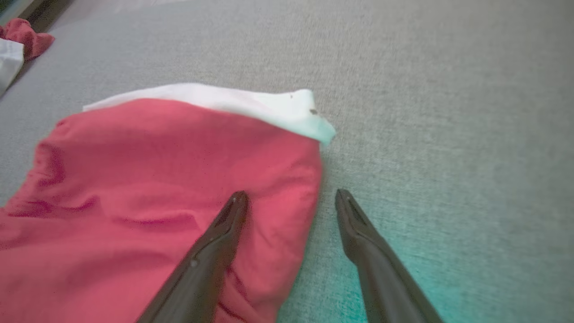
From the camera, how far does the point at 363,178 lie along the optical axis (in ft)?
0.375

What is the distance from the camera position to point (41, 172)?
10.0cm

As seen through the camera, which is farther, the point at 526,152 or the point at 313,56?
the point at 313,56

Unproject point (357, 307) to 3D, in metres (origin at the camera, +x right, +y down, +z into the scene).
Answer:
(0.030, 0.055, 0.095)

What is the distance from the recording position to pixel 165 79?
0.607 ft

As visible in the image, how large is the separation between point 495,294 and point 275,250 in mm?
92

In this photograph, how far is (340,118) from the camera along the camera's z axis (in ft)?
0.428

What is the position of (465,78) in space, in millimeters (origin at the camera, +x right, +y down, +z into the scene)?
(104, -59, 125)

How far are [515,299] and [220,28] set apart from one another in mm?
271

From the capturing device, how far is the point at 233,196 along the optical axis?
0.325ft

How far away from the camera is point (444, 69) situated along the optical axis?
130 mm

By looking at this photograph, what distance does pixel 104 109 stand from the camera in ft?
0.311

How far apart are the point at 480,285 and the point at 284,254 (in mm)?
83

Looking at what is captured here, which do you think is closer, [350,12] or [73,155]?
[73,155]

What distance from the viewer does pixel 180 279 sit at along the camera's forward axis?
0.064 meters

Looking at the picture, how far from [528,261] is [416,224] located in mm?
46

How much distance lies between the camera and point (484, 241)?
9.4 cm

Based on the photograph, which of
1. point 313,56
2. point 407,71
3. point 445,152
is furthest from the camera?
point 313,56

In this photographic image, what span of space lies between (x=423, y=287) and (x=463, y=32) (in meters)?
0.162

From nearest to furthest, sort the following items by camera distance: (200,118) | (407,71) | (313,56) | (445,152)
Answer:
(200,118) → (445,152) → (407,71) → (313,56)

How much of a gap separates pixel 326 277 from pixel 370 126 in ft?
0.274

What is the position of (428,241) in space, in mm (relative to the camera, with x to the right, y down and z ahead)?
(64, 28, 98)

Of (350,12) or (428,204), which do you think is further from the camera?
(350,12)
